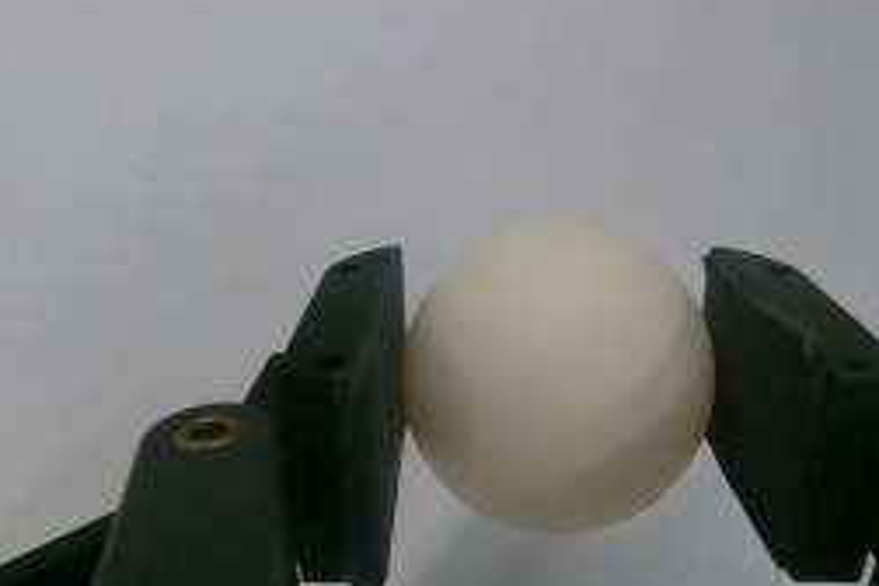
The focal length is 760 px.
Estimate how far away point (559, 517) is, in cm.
9.9
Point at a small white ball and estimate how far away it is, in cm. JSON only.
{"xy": [559, 374], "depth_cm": 9.3}
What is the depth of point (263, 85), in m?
0.203
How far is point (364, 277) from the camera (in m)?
0.105
